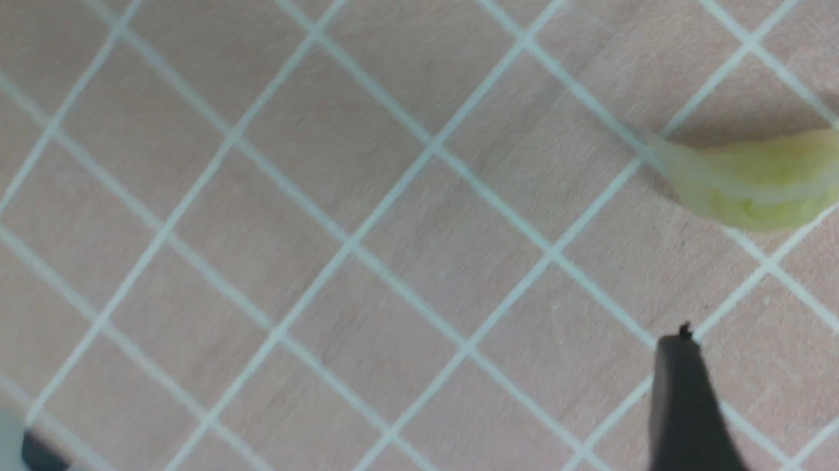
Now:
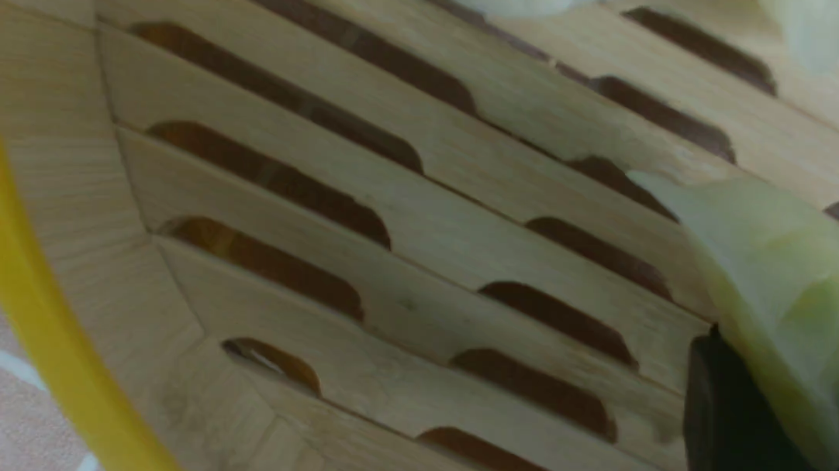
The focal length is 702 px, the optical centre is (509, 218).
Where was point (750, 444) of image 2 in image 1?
on the gripper
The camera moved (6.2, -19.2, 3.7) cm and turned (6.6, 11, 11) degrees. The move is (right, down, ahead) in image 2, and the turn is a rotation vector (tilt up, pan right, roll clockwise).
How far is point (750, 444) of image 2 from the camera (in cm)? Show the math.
In image 1: it moves with the camera, so can't triangulate
Estimated depth ≈ 8.5 cm
